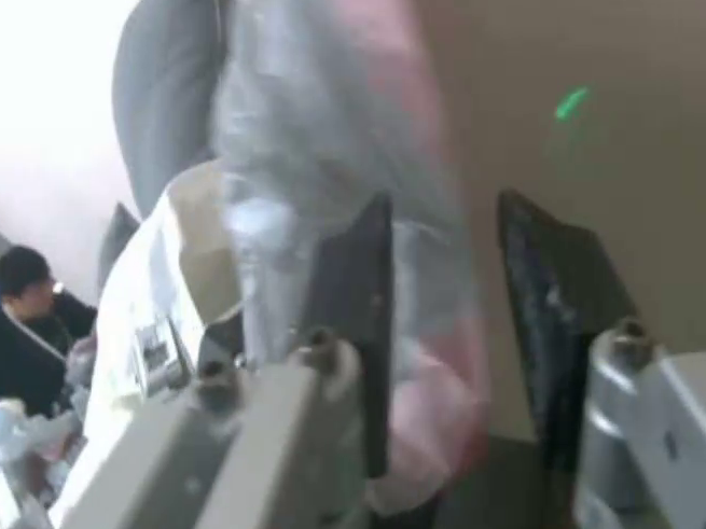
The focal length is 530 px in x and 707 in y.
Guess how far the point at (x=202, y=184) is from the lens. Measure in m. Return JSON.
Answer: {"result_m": 0.501}
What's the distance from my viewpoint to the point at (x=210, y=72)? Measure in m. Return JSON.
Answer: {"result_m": 0.766}
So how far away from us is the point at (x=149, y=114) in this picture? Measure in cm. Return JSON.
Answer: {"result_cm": 78.8}
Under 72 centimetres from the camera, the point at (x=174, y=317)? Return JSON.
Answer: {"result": true}
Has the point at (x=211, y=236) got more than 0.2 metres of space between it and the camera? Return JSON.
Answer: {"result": true}
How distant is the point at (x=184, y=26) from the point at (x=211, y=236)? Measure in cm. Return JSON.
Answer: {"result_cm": 38.4}
